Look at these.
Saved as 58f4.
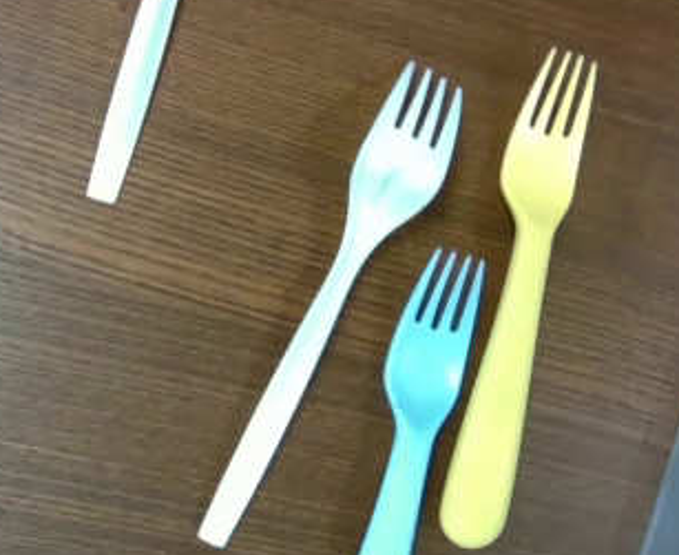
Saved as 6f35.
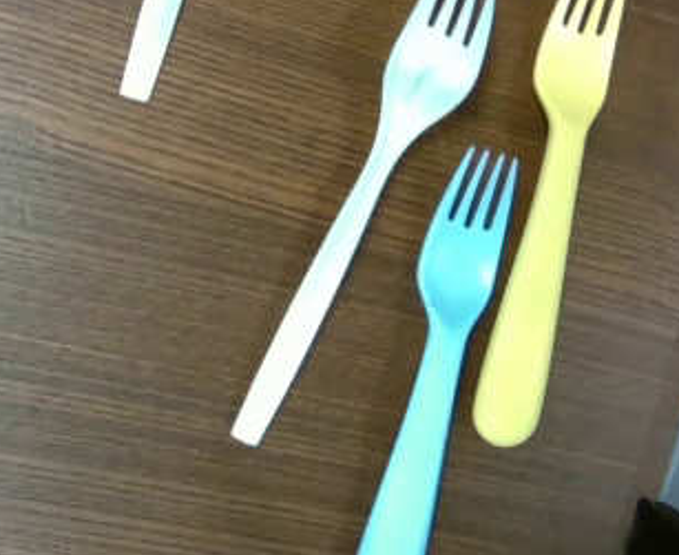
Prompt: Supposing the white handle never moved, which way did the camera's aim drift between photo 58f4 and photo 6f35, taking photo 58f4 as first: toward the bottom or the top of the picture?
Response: The bottom

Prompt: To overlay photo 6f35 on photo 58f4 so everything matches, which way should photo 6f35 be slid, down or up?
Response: Down

